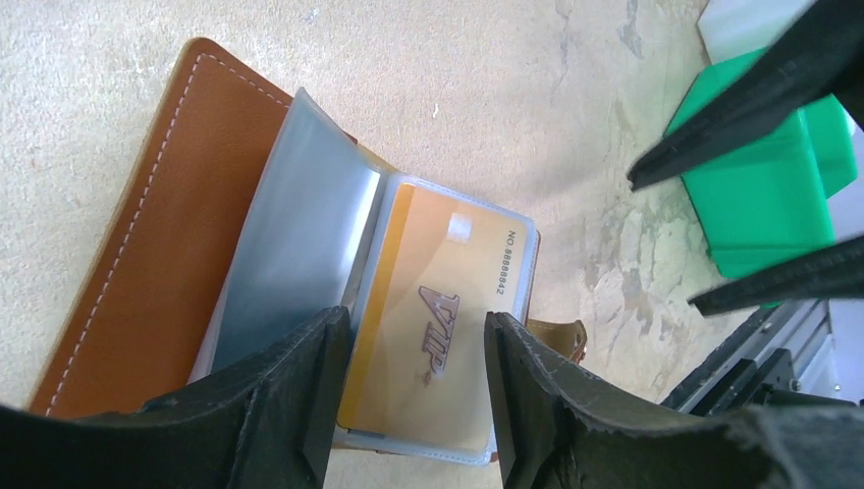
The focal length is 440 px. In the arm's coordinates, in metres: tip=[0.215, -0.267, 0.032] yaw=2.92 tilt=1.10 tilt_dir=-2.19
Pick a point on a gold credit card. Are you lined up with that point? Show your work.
Gold credit card: at (448, 295)
Where the gripper would land, going straight down: (410, 318)
Offset right in the image ≈ 0.014 m
Offset up in the image ≈ 0.008 m
Image right, in the arm's axes = (cos(yaw), sin(yaw)) = (cos(2.92), sin(2.92)) = (-0.976, 0.220)
Image up, in the arm's axes = (-sin(yaw), cos(yaw)) = (-0.220, -0.976)
Move = offset right * image right + offset up * image up = 0.014 * (-0.976, 0.220) + 0.008 * (-0.220, -0.976) = (-0.015, -0.005) m
Goal = tip + move = (0.215, -0.267) + (-0.015, -0.005) = (0.200, -0.272) m
Distance to move = sqrt((-0.015)^2 + (-0.005)^2) = 0.016 m
Lined up (within 0.02 m)? 0.016 < 0.02, so yes
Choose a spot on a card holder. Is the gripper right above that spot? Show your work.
Card holder: at (132, 255)
Where the gripper would land, going straight down: (410, 318)
Offset right in the image ≈ -0.081 m
Offset up in the image ≈ 0.017 m
Image right, in the arm's axes = (cos(yaw), sin(yaw)) = (cos(2.92), sin(2.92)) = (-0.976, 0.220)
Image up, in the arm's axes = (-sin(yaw), cos(yaw)) = (-0.220, -0.976)
Move = offset right * image right + offset up * image up = -0.081 * (-0.976, 0.220) + 0.017 * (-0.220, -0.976) = (0.075, -0.034) m
Goal = tip + move = (0.215, -0.267) + (0.075, -0.034) = (0.290, -0.301) m
Distance to move = sqrt(0.075^2 + (-0.034)^2) = 0.082 m
Lined up (within 0.02 m)? 0.082 >= 0.02, so no
